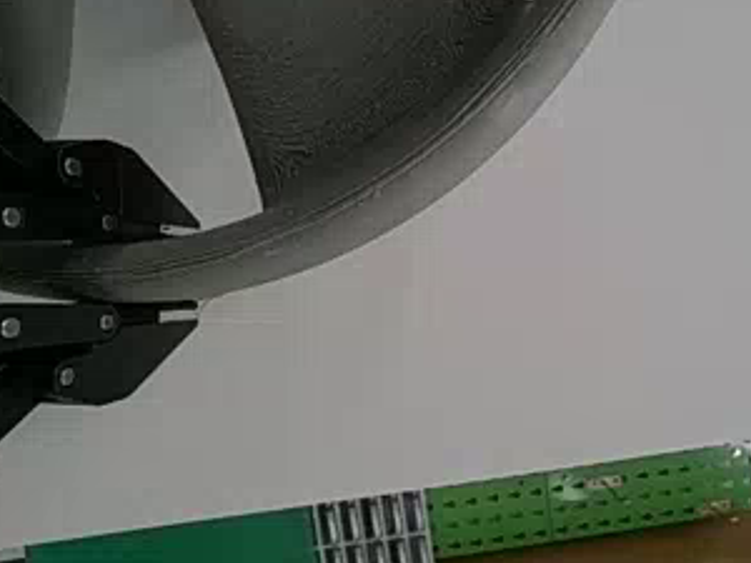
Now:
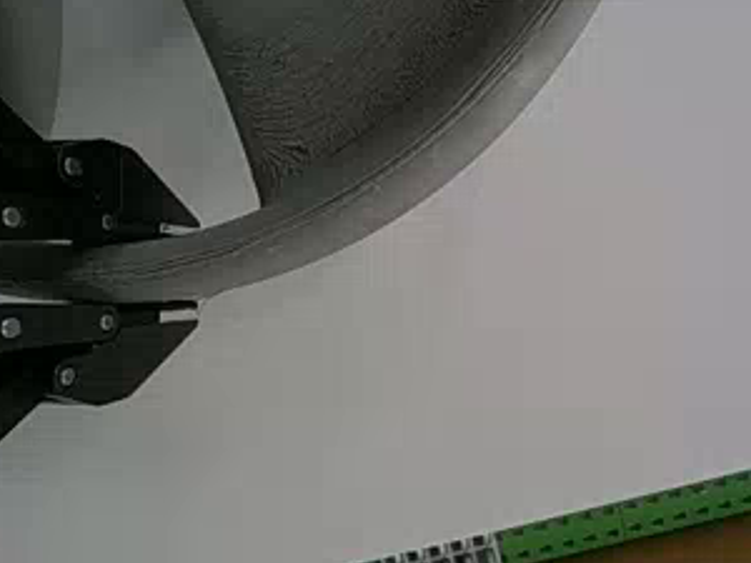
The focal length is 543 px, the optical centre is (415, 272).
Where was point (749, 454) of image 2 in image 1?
[621, 447]
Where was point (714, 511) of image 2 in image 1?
[635, 521]
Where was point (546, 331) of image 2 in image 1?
[468, 329]
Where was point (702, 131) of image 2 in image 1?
[611, 180]
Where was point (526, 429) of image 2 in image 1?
[443, 408]
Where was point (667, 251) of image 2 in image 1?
[572, 274]
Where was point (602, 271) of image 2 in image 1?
[518, 285]
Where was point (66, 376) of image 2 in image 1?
on the gripper
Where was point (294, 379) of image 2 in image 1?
[253, 346]
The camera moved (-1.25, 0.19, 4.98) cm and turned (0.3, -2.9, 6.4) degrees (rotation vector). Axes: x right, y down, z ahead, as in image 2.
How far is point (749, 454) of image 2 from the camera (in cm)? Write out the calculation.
Same point in image 1: (621, 447)
Lens distortion: small
Corrected for the turn = (621, 447) rotated by (-0.3, 2.9, -6.4) degrees = (672, 428)
Disparity in x = 672 - 749 = -77 px
Pixels from centre = 672 - 415 = 257 px
Depth = (focal length · move right - pixels from centre · move ahead) / disparity = (543 · (-1.25) - 257 · 4.98) / (-77) = (-678.75 - 1279.86) / (-77) = -1958.61 / (-77) = 25.4 cm
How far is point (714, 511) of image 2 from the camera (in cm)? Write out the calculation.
Same point in image 1: (635, 521)
Lens distortion: small
Corrected for the turn = (635, 521) rotated by (-0.3, 2.9, -6.4) degrees = (696, 502)
Disparity in x = 696 - 714 = -18 px
Pixels from centre = 696 - 415 = 281 px
Depth = (focal length · move right - pixels from centre · move ahead) / disparity = (543 · (-1.25) - 281 · 4.98) / (-18) = (-678.75 - 1399.38) / (-18) = -2078.13 / (-18) = 115.5 cm
